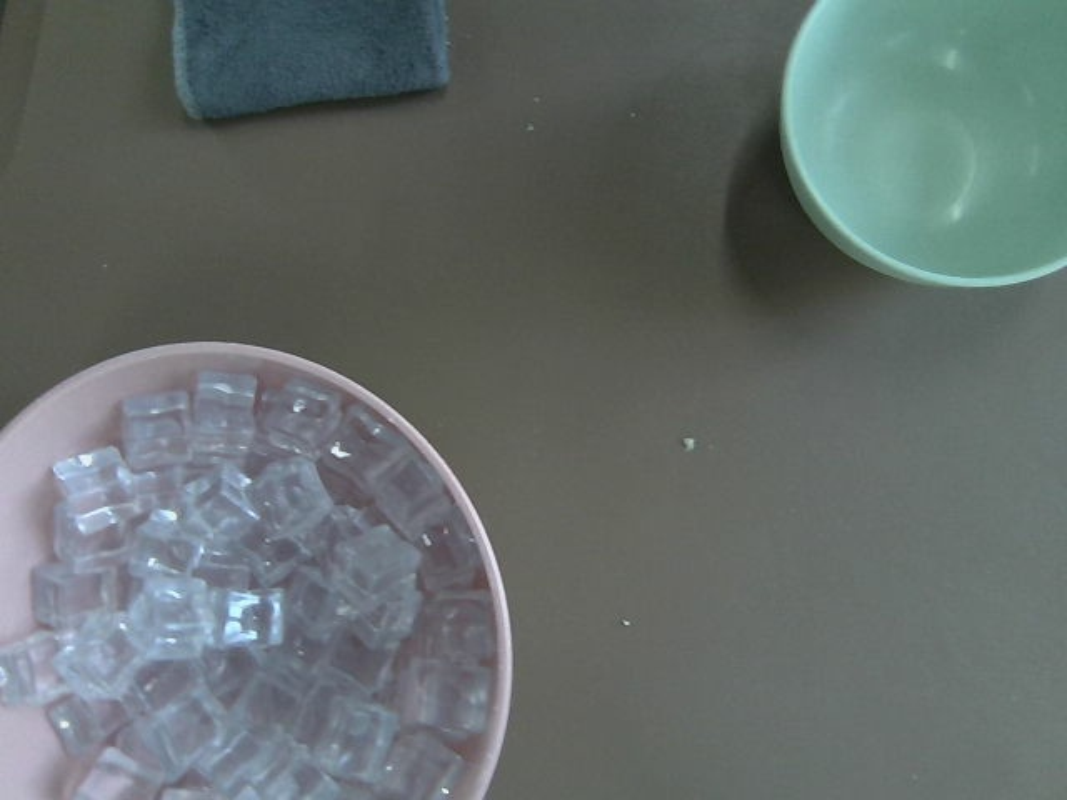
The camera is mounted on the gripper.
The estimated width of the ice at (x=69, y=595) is 2.1 cm.
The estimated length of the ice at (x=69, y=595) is 3.1 cm.
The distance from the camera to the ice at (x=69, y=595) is 28.8 cm.
